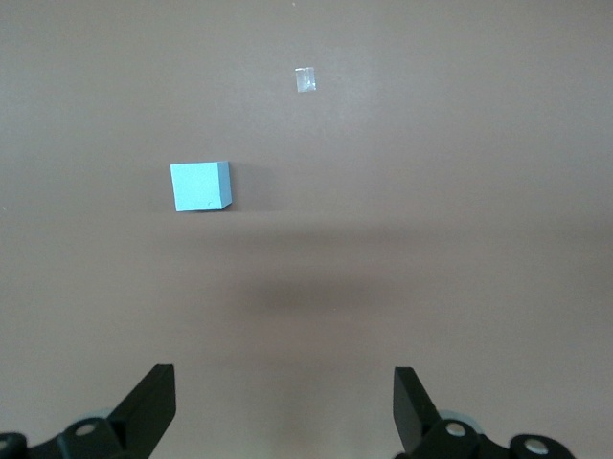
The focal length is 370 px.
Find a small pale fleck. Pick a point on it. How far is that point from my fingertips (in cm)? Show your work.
Where the fingertips would meet: at (286, 373), depth: about 16.4 cm
Small pale fleck: at (304, 80), depth: about 48.9 cm
Forward = object depth - fingertip depth = 48.9 - 16.4 = 32.5 cm
Right of the fingertips: about 0.3 cm
Down from the fingertips: about -26.5 cm
Distance = sqrt(forward^2 + right^2 + down^2) = sqrt(32.5^2 + 0.3^2 + (-26.5)^2) = 41.9 cm
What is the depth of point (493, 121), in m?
0.496
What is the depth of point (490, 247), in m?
0.538
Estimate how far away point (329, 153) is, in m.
0.511
